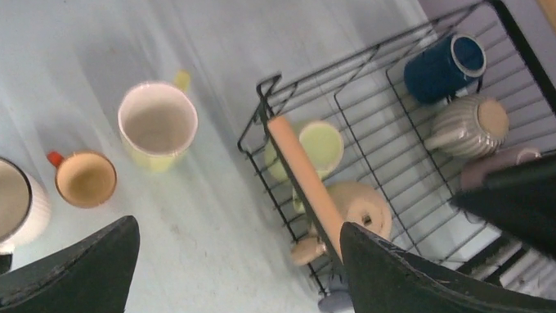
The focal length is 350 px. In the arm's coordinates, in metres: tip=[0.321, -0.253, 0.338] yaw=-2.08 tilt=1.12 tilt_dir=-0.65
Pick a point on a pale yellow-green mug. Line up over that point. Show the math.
Pale yellow-green mug: pixel (159, 119)
Where the gripper would land: (169, 255)
Gap right in the picture ≈ -0.024 m
Gap up in the picture ≈ 0.161 m
Picture right, in the arm's axes = (cos(yaw), sin(yaw)) = (cos(-2.08), sin(-2.08)) = (-0.487, -0.873)
Picture up, in the arm's axes = (-sin(yaw), cos(yaw)) = (0.873, -0.487)
Move = gap right × picture right + gap up × picture up = -0.024 × (-0.487, -0.873) + 0.161 × (0.873, -0.487) = (0.152, -0.057) m
Goal = tip + move = (0.321, -0.253) + (0.152, -0.057) = (0.473, -0.310) m
Distance to move = √(0.152² + (-0.057)²) = 0.162 m
Lined up already (within 0.02 m)? 0.162 ≥ 0.02, so no
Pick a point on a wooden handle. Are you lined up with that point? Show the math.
Wooden handle: pixel (281, 131)
Where the gripper would land: (169, 255)
Gap right in the picture ≈ 0.077 m
Gap up in the picture ≈ 0.102 m
Picture right, in the arm's axes = (cos(yaw), sin(yaw)) = (cos(-2.08), sin(-2.08)) = (-0.487, -0.873)
Picture up, in the arm's axes = (-sin(yaw), cos(yaw)) = (0.873, -0.487)
Move = gap right × picture right + gap up × picture up = 0.077 × (-0.487, -0.873) + 0.102 × (0.873, -0.487) = (0.052, -0.117) m
Goal = tip + move = (0.321, -0.253) + (0.052, -0.117) = (0.373, -0.370) m
Distance to move = √(0.052² + (-0.117)²) = 0.128 m
Lined up (within 0.02 m)? 0.128 ≥ 0.02, so no
